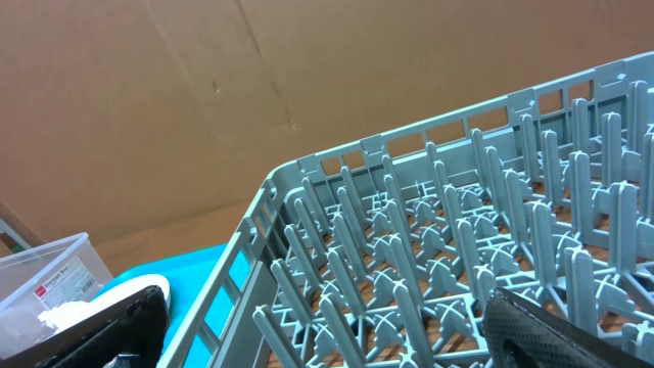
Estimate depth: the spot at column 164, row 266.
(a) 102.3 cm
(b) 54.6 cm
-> b
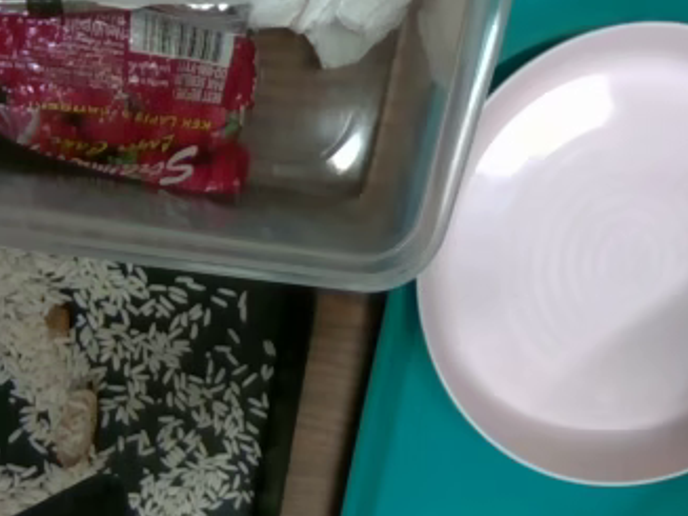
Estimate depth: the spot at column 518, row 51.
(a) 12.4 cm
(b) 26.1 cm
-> b
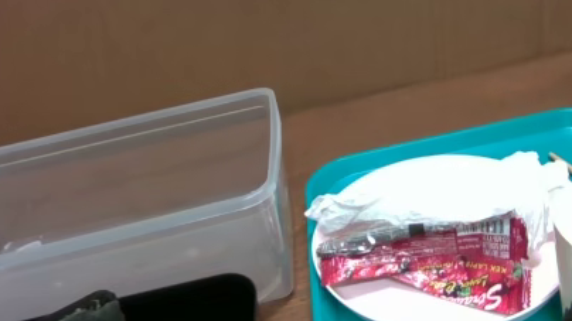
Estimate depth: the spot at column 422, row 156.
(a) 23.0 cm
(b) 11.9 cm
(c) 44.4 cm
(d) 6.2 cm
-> c
